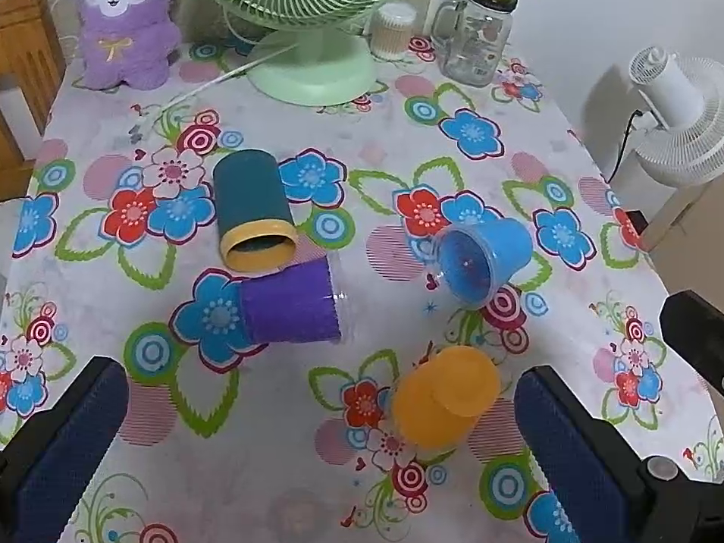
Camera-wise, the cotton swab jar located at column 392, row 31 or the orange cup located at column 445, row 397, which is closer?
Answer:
orange cup
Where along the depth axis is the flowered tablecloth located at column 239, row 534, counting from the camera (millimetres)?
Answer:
288
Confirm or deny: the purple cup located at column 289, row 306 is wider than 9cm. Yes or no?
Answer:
no
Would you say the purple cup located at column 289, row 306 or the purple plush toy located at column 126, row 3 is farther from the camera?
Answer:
purple plush toy
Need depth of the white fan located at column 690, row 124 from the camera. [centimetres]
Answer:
67
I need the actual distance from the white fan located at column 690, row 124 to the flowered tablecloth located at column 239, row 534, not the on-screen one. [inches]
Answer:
38
